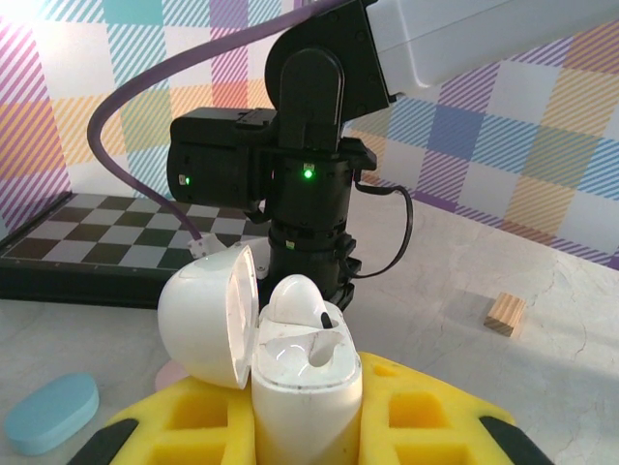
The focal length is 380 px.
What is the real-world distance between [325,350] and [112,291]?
38.5cm

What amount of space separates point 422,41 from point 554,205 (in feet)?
1.931

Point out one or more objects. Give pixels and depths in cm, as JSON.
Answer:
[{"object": "open charging case", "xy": [305, 383], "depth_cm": 6.0}]

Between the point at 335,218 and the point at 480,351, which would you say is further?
the point at 480,351

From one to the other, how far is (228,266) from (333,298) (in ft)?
0.773

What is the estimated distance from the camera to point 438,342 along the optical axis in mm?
397

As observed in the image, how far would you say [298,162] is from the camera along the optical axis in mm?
242

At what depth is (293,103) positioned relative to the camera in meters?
0.208

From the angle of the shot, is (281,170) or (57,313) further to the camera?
(57,313)

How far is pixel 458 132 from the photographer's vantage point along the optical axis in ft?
2.316

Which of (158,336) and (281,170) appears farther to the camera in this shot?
(158,336)

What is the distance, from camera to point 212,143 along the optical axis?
24.8 cm

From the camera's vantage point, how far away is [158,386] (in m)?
0.297

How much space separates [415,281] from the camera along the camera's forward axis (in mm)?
489

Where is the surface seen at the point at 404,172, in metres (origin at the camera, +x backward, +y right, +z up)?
(-0.800, 0.212, 0.128)

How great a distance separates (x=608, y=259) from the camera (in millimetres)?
626

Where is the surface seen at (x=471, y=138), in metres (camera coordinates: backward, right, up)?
(-0.695, 0.308, 0.176)

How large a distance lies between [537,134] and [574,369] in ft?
1.347
